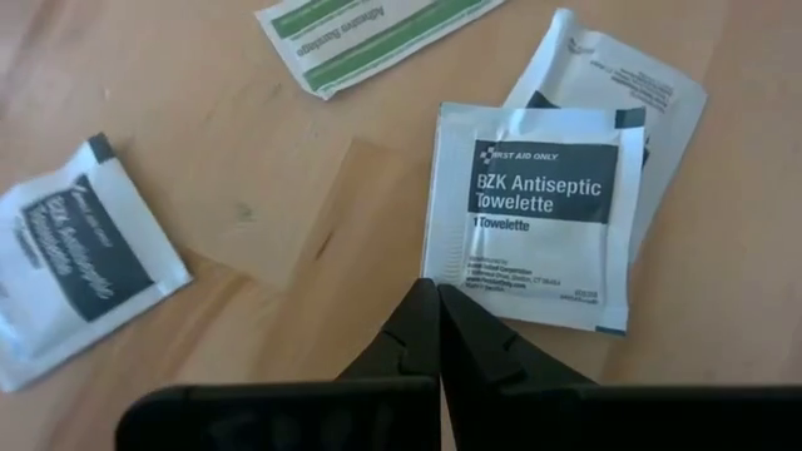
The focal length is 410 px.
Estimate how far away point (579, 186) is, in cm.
10.4
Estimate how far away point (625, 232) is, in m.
0.104
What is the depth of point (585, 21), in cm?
11.4
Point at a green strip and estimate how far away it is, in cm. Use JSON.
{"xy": [355, 58], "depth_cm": 11.4}
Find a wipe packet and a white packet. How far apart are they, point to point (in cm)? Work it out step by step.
Wipe packet: pixel (535, 173), depth ≈ 10.5 cm
White packet: pixel (90, 261), depth ≈ 10.9 cm
Offset in the image plane ≈ 12.2 cm
Depth offset = 10.9 - 10.5 = 0.4 cm
Distance = sqrt(offset in the image plane^2 + depth offset^2) = sqrt(12.2^2 + 0.4^2) = 12.2 cm
